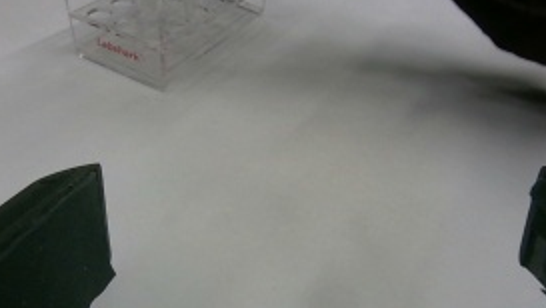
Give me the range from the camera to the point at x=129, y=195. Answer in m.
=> 0.239 meters
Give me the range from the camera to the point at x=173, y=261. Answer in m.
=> 0.212 meters
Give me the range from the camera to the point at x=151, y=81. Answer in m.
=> 0.308 meters
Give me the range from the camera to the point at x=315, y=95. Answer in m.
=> 0.330 meters
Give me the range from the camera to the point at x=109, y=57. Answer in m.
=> 0.314 meters
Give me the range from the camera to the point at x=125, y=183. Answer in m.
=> 0.245 meters
